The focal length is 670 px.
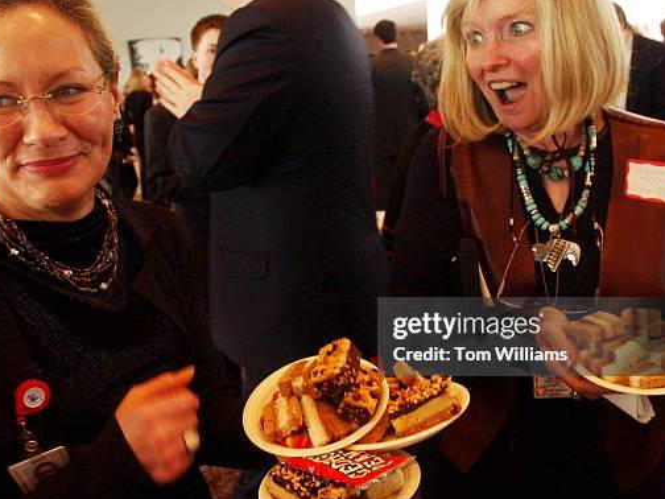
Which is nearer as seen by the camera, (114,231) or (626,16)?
(114,231)

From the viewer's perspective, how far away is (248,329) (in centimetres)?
167

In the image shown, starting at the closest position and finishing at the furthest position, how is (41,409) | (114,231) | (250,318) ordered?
(41,409)
(114,231)
(250,318)

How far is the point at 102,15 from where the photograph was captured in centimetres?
85

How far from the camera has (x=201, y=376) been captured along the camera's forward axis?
977 mm

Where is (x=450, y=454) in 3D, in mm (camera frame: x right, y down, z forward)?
(197, 343, 1125)

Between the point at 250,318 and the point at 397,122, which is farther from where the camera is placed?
the point at 397,122

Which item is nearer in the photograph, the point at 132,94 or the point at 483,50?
the point at 483,50

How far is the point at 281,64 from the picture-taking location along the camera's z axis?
1.47 meters

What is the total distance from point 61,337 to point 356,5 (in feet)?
3.12

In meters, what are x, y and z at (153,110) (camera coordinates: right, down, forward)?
(-0.64, -0.50, 2.37)

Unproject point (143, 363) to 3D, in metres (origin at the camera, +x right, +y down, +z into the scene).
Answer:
(-0.24, 0.14, 0.84)

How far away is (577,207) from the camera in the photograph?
104 cm

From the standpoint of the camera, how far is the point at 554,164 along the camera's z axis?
1.07 meters

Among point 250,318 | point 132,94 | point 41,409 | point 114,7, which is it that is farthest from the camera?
point 132,94

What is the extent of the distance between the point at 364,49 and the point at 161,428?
1.24 metres

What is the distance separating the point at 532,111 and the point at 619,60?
0.51 ft

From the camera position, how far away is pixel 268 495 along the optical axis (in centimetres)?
81

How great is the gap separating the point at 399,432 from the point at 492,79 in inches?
22.0

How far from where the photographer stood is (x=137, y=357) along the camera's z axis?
83 cm

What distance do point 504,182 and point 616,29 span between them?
284 millimetres

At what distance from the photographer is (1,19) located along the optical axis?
0.70 meters

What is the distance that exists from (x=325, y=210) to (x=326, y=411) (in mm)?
863
